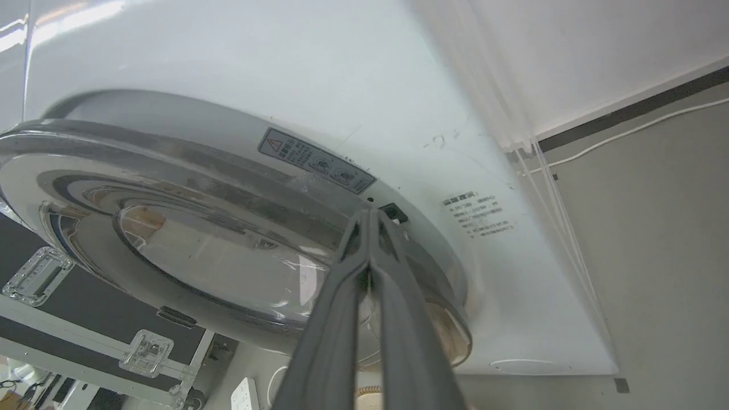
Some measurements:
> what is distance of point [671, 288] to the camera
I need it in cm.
Roughly 42.7 centimetres.
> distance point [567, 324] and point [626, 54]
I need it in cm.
It's about 57.7 centimetres.
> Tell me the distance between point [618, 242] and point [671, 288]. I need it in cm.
Close to 11.2 centimetres.
